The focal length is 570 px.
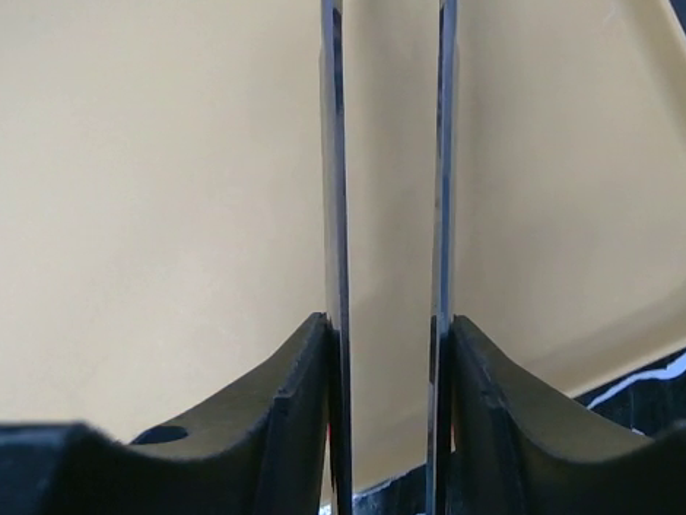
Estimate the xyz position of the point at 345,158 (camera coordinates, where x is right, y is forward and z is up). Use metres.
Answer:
(0.001, 0.172, 0.030)

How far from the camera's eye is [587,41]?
0.162 m

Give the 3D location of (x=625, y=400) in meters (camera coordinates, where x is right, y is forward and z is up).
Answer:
(0.085, 0.164, -0.043)

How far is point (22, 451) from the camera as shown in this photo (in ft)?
0.116

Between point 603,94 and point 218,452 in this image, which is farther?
point 603,94

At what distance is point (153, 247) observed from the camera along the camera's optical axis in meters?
0.179

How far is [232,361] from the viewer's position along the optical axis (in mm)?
176

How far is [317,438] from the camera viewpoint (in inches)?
4.78

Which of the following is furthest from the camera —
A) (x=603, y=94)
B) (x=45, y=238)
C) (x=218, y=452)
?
(x=45, y=238)

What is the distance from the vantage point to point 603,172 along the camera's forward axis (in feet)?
0.530

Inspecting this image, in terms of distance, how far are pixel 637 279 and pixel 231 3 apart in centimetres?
14.7

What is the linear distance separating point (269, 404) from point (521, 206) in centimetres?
10.6

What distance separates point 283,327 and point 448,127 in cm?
7.7

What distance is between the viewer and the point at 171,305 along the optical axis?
17.9cm

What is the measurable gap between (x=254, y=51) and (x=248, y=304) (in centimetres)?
7.6

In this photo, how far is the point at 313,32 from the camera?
6.78 inches

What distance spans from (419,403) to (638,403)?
6.6cm

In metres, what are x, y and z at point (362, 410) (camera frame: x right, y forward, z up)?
(0.006, 0.171, -0.046)

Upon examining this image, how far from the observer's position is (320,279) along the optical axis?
173mm

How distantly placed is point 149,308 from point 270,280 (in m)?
0.038

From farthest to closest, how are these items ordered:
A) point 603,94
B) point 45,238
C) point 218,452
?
point 45,238, point 603,94, point 218,452
